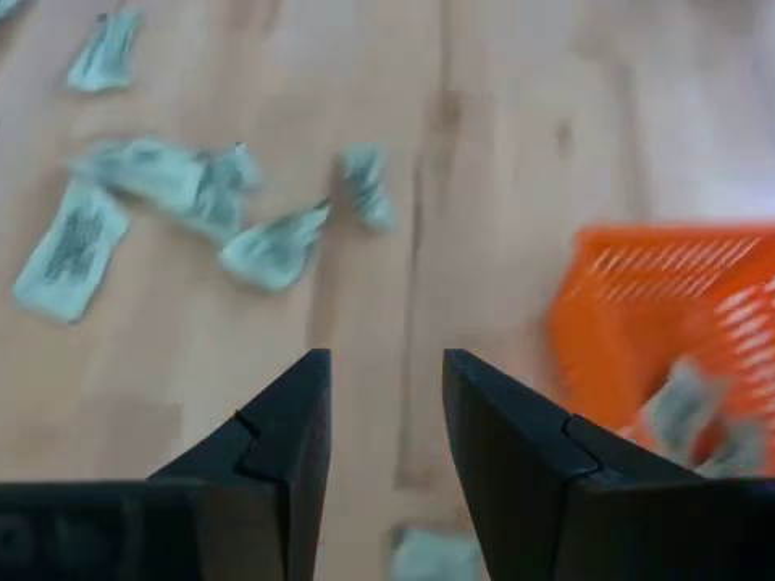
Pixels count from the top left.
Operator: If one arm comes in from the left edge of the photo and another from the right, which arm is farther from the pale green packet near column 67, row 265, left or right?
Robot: Right.
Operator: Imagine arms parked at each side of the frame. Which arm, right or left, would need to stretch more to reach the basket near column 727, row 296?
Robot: Left.
